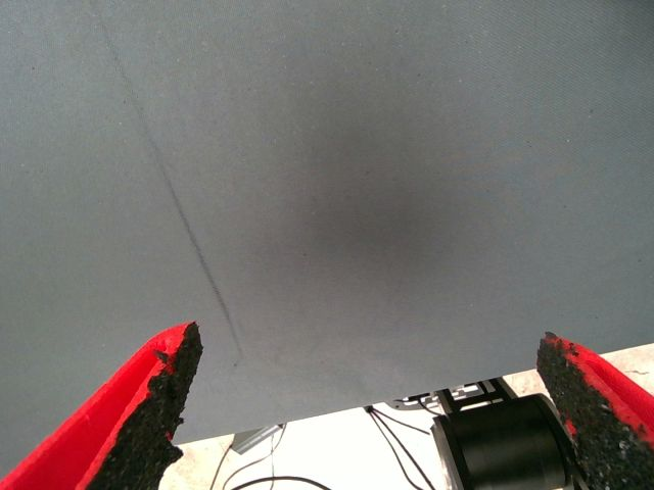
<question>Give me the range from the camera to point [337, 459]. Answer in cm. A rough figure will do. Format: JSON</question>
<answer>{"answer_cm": 173}</answer>
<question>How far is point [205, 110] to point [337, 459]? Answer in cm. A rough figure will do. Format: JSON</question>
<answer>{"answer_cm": 181}</answer>
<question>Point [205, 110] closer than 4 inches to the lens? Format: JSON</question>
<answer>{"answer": false}</answer>
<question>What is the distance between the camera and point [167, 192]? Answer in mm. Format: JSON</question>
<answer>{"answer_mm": 229}</answer>
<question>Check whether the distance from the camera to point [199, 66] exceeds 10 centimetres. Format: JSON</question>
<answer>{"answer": true}</answer>
